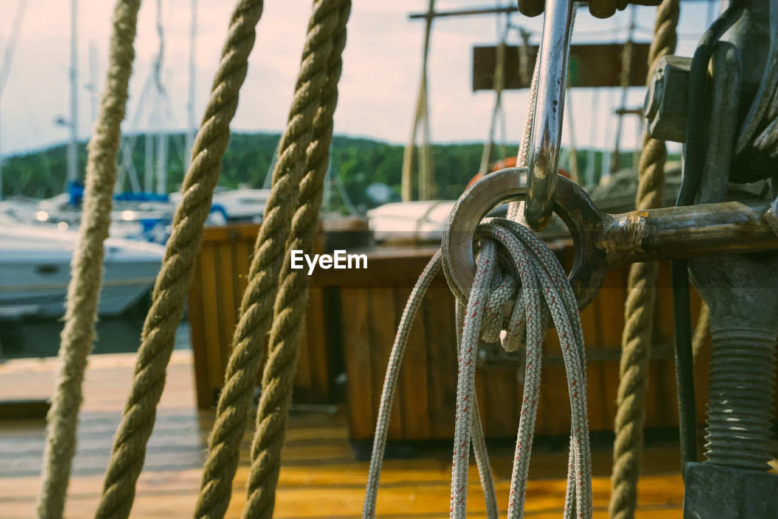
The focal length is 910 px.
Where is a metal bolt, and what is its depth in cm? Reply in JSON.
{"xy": [668, 99], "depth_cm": 49.4}
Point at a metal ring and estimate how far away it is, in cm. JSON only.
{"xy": [516, 191], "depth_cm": 44.2}
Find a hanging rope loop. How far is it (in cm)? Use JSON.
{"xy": [484, 321], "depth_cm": 43.6}
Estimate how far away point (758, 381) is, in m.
0.475
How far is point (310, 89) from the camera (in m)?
0.509
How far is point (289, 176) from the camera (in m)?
0.507
